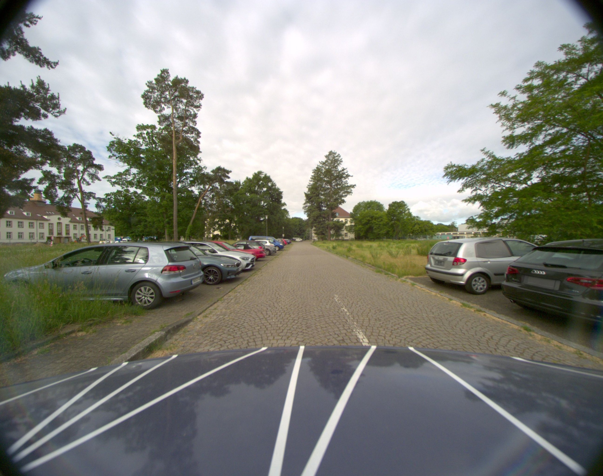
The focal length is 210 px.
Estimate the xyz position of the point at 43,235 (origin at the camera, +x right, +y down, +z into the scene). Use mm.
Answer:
(-96830, -1883, 79022)

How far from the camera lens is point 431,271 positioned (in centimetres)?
664

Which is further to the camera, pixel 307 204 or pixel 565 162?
pixel 307 204

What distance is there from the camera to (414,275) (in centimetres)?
857

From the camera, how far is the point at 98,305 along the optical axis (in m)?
3.97

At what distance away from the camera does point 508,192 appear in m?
7.66

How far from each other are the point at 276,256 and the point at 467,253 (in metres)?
15.6

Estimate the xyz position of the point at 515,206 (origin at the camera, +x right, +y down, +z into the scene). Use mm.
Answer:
(7760, -1217, 7710)

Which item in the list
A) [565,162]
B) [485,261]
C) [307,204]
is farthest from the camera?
[307,204]

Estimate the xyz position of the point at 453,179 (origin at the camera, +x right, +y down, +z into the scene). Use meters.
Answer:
(6.58, -2.67, 9.24)

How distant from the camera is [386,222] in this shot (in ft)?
187

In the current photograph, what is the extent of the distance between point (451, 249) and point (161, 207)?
5873 cm

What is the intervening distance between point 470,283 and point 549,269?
4.76 feet

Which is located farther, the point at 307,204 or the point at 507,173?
the point at 307,204

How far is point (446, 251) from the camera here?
6.59 m

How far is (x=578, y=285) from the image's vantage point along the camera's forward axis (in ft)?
10.3

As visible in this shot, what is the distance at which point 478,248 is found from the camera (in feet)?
18.7

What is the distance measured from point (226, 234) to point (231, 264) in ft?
229

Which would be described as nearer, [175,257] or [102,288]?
[102,288]

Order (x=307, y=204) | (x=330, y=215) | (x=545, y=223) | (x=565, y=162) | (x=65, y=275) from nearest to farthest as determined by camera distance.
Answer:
(x=65, y=275), (x=565, y=162), (x=545, y=223), (x=330, y=215), (x=307, y=204)

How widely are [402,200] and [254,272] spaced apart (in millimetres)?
56813

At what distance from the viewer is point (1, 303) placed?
8.74ft

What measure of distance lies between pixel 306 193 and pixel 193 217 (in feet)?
113
